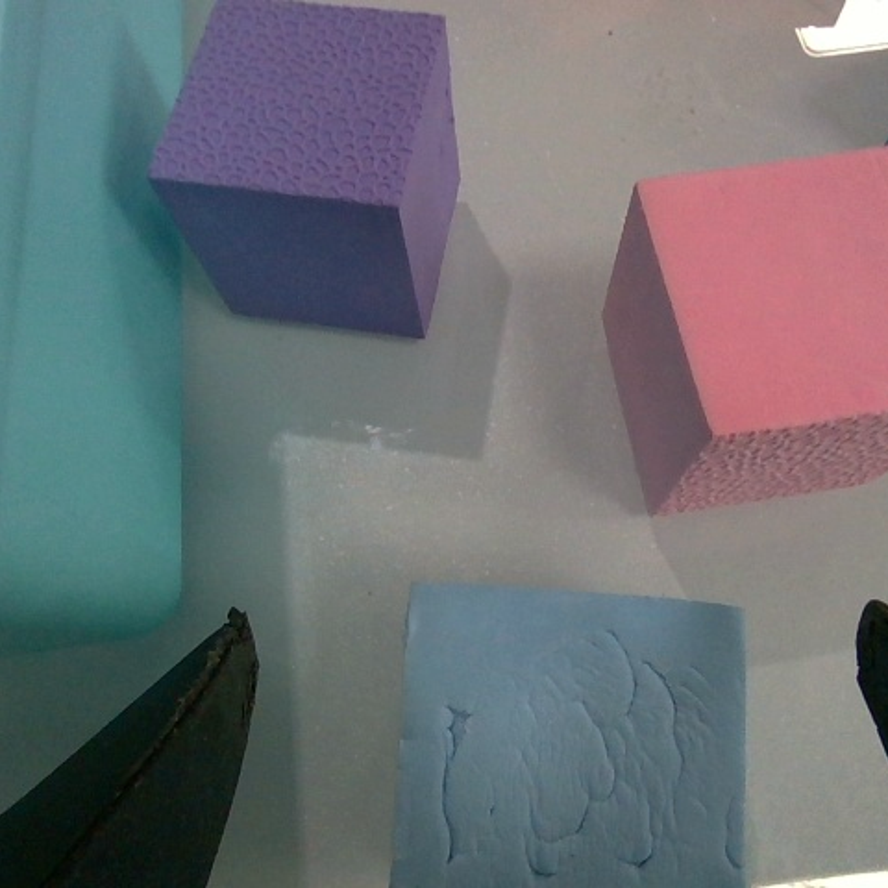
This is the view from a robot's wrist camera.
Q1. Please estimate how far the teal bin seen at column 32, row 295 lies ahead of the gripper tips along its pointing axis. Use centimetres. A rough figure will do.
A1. That'd be 5 centimetres.

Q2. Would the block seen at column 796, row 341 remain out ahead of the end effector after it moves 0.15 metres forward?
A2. No

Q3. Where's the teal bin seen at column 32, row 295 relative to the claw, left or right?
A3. Looks like left.

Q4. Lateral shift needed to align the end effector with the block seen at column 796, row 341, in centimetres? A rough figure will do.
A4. 6 centimetres to the right, more or less.

